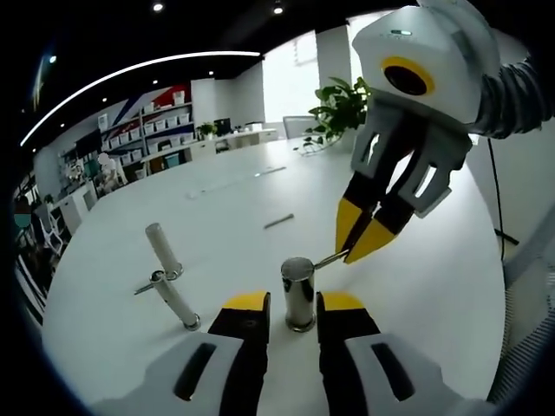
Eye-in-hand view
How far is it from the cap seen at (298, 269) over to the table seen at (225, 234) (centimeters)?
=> 17.8cm
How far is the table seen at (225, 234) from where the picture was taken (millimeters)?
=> 252mm
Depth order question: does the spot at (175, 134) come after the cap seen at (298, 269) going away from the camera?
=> Yes
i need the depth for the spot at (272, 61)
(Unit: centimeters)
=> 345.3cm
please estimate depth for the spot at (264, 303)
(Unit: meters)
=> 0.088m
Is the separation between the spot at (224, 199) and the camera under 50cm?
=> Yes
